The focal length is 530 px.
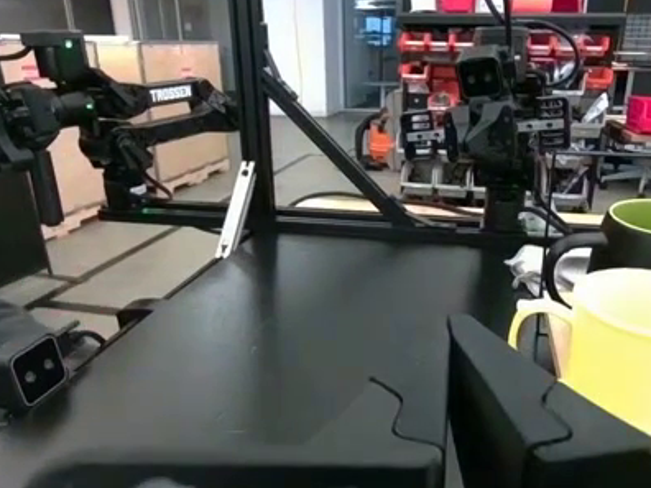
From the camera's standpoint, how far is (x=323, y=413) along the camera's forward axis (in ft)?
1.341

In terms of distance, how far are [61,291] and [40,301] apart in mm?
103

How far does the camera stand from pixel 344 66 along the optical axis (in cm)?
452.0

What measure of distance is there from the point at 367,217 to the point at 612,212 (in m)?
0.429

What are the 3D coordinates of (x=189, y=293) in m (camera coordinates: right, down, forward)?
(-0.147, 0.055, 0.610)

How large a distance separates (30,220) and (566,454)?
2.652 meters

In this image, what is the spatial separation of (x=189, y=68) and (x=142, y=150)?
293.5cm

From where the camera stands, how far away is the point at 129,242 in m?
2.867

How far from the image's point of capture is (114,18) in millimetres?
4185

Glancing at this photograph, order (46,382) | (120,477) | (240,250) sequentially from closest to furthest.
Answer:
(120,477) → (46,382) → (240,250)

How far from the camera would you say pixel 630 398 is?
25.5 centimetres

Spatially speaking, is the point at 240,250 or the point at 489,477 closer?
the point at 489,477

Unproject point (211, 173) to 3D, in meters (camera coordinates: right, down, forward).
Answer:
(-0.753, -0.475, 3.690)

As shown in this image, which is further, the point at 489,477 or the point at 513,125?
the point at 513,125

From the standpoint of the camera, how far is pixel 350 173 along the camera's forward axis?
28.71 inches

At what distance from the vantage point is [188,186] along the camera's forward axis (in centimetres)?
354.3

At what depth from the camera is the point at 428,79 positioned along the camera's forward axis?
2117 mm

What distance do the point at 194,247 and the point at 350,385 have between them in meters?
2.452

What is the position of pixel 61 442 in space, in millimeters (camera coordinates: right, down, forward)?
(-184, 140, 397)

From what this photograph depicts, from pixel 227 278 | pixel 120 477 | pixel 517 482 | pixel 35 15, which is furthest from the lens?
pixel 35 15

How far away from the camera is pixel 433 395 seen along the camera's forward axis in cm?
6.8

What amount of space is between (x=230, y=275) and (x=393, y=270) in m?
0.195

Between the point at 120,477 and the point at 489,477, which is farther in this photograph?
the point at 489,477
